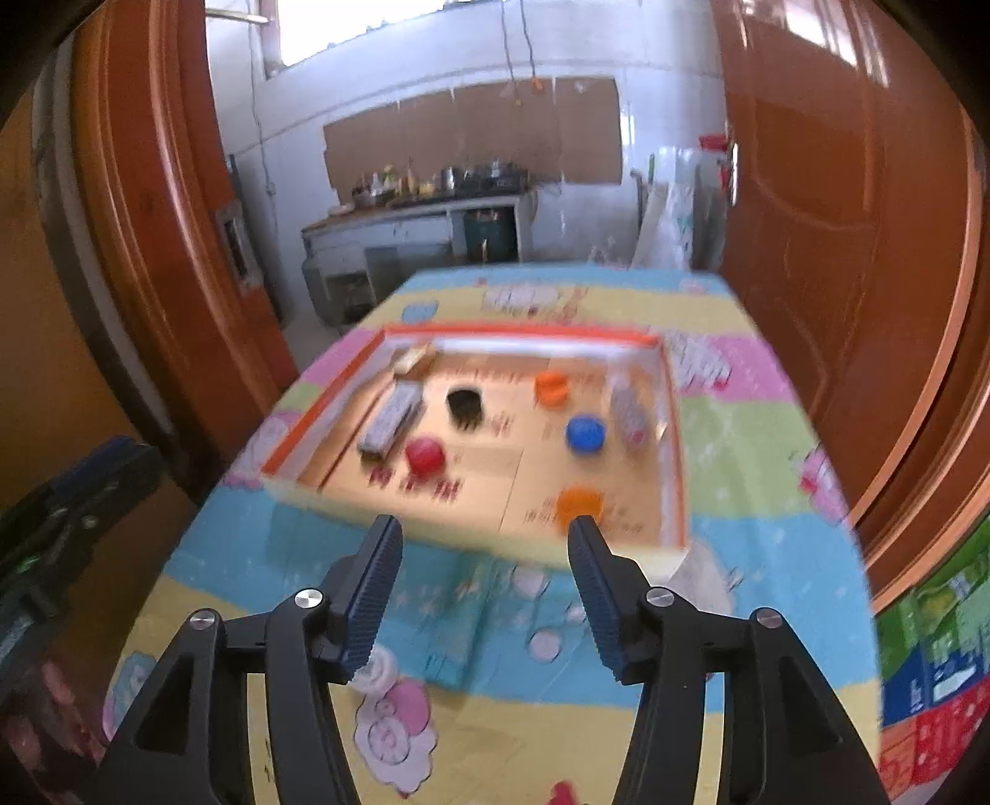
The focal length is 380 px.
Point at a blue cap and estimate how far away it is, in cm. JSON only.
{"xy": [586, 431], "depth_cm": 27.1}
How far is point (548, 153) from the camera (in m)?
1.692
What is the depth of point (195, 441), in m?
0.328
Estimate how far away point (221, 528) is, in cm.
25.6
